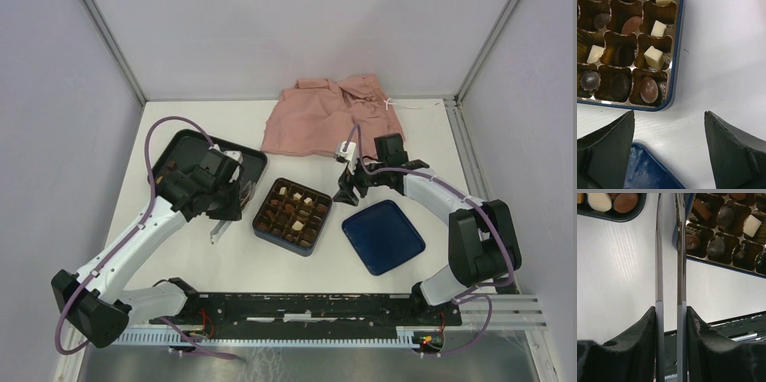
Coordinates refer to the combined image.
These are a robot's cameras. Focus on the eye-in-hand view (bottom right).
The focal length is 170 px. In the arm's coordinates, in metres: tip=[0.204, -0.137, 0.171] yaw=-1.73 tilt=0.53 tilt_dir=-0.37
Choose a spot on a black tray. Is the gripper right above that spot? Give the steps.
Black tray: pixel (582, 210)
Going straight down, the gripper lands at: (660, 266)
Error right in the image ≈ -0.106 m
Error up in the image ≈ 0.087 m
Image right, in the arm's axes = (cos(yaw), sin(yaw)) = (cos(-1.73), sin(-1.73)) = (-0.159, -0.987)
Image up, in the arm's axes = (-sin(yaw), cos(yaw)) = (0.987, -0.159)
Move = error right × image right + error up × image up = -0.106 × (-0.159, -0.987) + 0.087 × (0.987, -0.159) = (0.103, 0.091) m
Goal = tip + move = (0.204, -0.137) + (0.103, 0.091) = (0.307, -0.046) m
Length of the move = √(0.103² + 0.091²) = 0.137 m
Lined up (within 0.02 m)? 0.137 ≥ 0.02, so no
